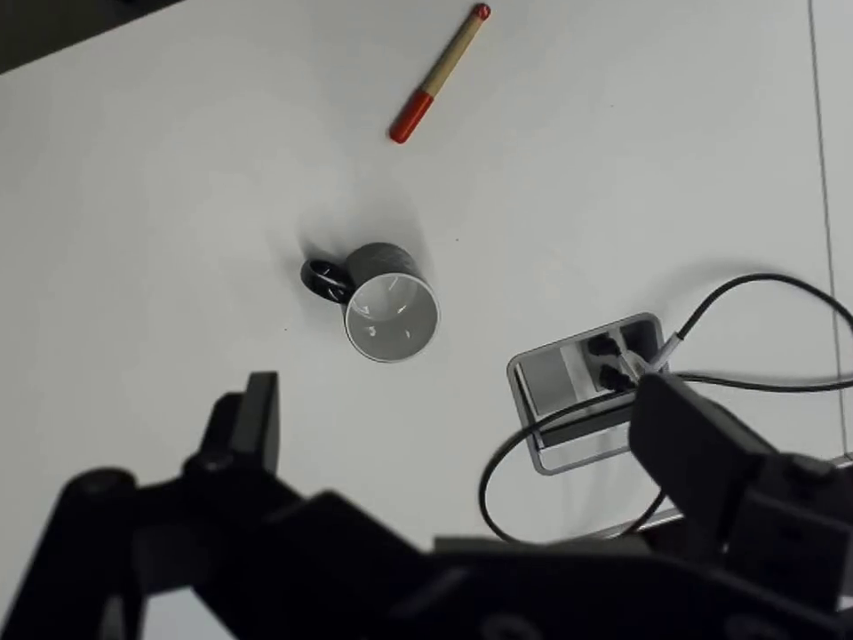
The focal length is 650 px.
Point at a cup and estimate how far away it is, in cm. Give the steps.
Location: (393, 296)
Edges: (347, 257), (421, 350)
Size in the image = sqrt((421 - 347)^2 + (350 - 257)^2) = 119 px
Real size ≈ 11.4 cm
Depth = focal length * real size / size in the image = 650 * 11.4 / 119 = 62.3 cm
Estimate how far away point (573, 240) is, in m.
0.636
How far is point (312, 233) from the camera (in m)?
0.627
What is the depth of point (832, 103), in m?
0.598
